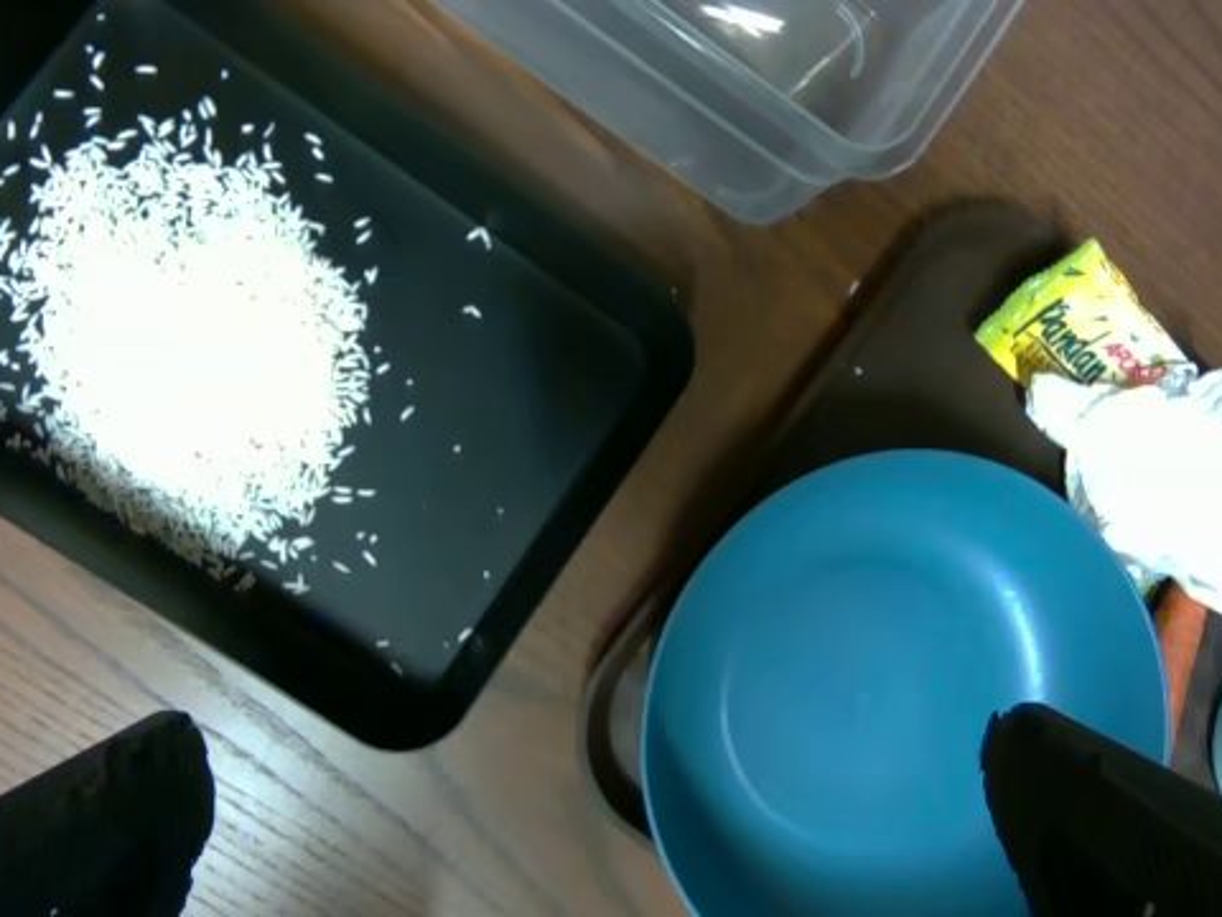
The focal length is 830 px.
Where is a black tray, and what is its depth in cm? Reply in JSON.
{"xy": [543, 383], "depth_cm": 32.5}
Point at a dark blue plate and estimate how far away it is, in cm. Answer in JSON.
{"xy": [910, 599], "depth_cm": 34.0}
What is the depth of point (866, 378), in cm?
34.4
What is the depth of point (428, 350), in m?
0.319
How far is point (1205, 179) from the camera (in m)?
0.374
